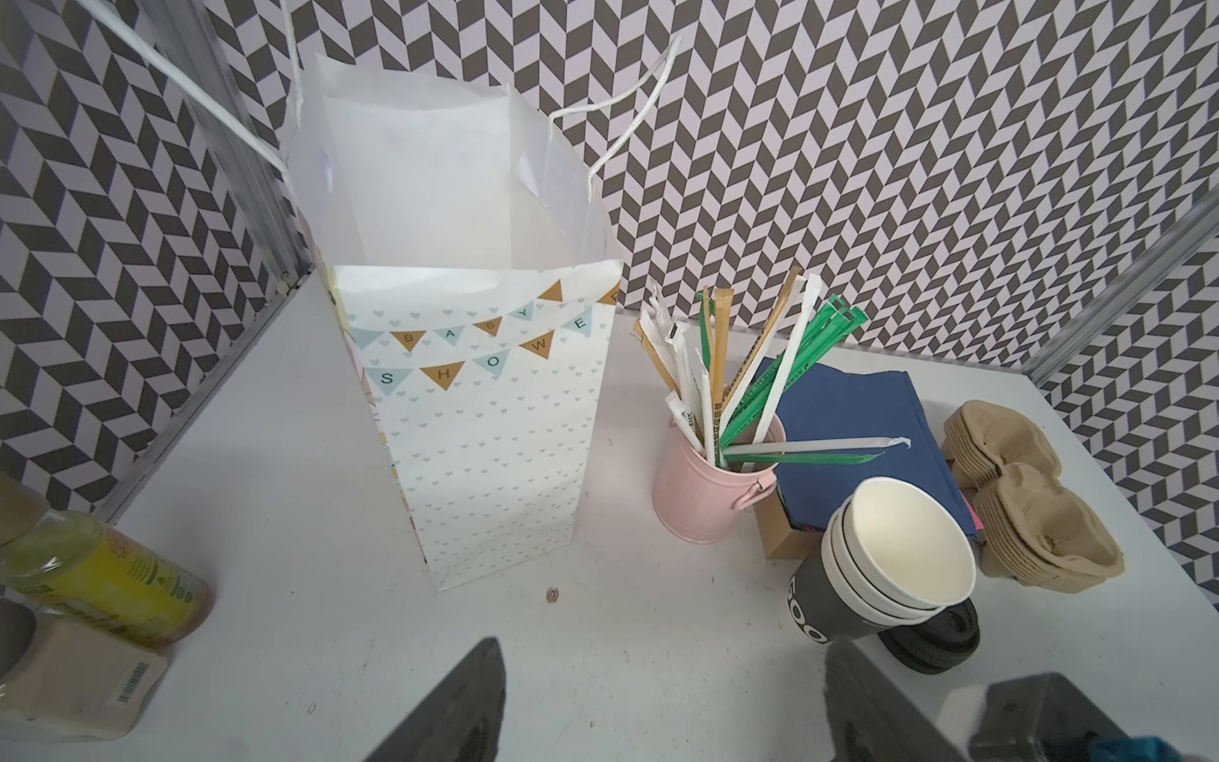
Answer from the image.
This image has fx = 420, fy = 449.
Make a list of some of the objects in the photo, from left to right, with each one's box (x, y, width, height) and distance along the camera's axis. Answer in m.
1. white paper gift bag: [78, 0, 603, 589]; 0.210 m
2. pink metal bucket: [653, 417, 132, 127]; 0.365 m
3. brown cardboard box: [754, 491, 67, 69]; 0.397 m
4. blue napkin: [775, 364, 201, 173]; 0.487 m
5. paper cup: [787, 534, 149, 109]; 0.332 m
6. paper cup: [826, 509, 112, 113]; 0.293 m
7. paper cup: [841, 477, 135, 132]; 0.316 m
8. black plastic lid: [908, 599, 72, 51]; 0.372 m

